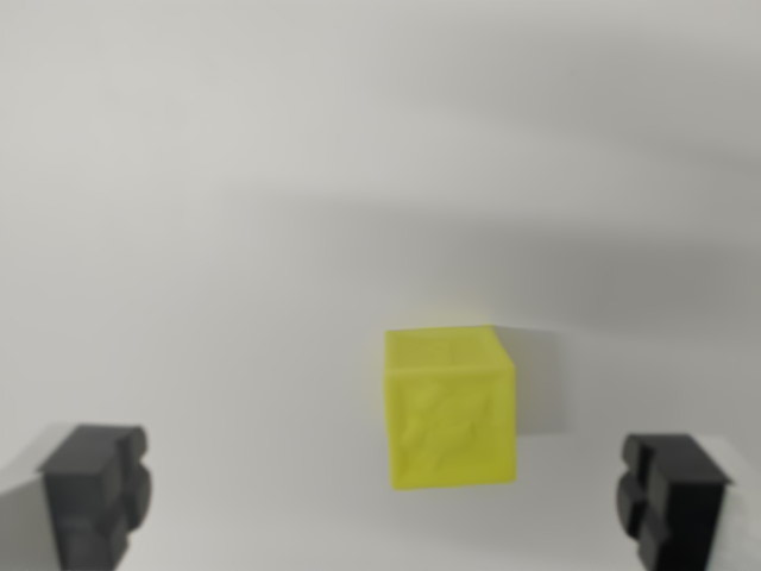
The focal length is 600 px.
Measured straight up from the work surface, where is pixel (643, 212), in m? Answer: 0.000 meters
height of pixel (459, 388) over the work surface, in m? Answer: 0.051 meters
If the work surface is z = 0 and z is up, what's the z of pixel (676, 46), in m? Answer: 0.000 meters
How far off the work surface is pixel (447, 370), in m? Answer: 0.050 meters
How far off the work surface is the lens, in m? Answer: 0.280 meters
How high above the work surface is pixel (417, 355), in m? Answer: 0.035 meters
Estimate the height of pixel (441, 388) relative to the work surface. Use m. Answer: 0.051 meters
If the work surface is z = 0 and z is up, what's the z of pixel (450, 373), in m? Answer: 0.051 meters
